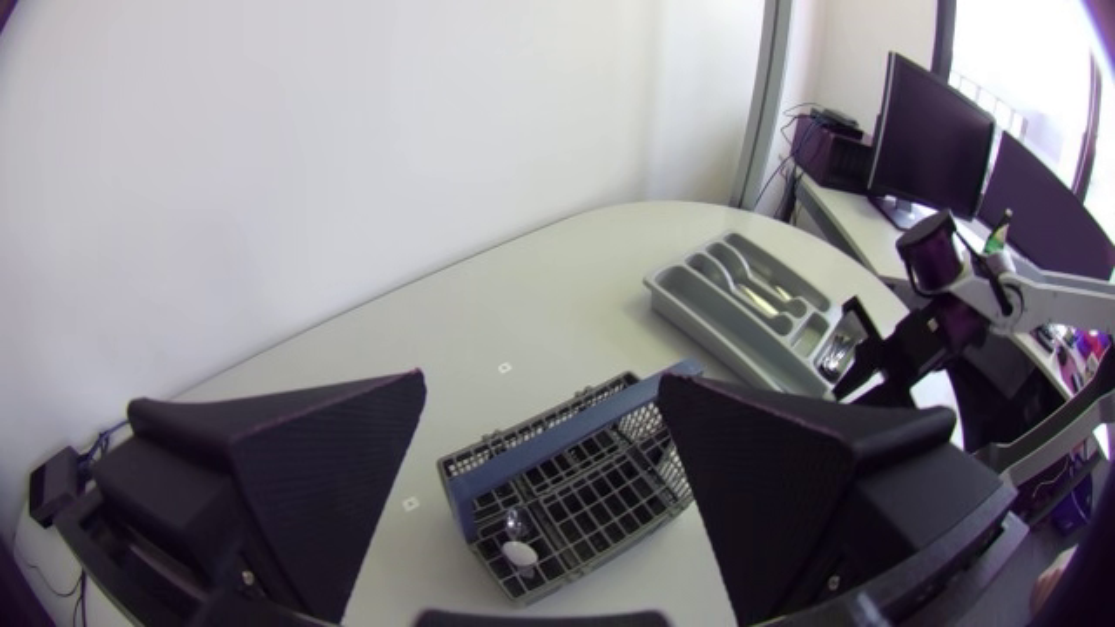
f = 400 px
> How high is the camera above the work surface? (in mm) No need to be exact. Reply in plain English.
The lens's height over the work surface is 443 millimeters.
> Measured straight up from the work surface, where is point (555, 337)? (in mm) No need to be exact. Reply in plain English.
Measured up from the work surface, point (555, 337) is at 0 millimeters.
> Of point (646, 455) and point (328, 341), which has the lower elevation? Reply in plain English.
Of point (646, 455) and point (328, 341), point (328, 341) is lower.
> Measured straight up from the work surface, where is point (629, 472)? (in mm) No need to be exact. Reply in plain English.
Relative to the work surface, the height of point (629, 472) is 118 millimeters.
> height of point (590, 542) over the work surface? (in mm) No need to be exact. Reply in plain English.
Point (590, 542) is 113 millimeters above the work surface.
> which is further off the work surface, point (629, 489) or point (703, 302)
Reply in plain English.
Of point (629, 489) and point (703, 302), point (629, 489) is higher.
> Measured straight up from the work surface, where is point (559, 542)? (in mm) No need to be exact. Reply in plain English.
Relative to the work surface, the height of point (559, 542) is 114 millimeters.
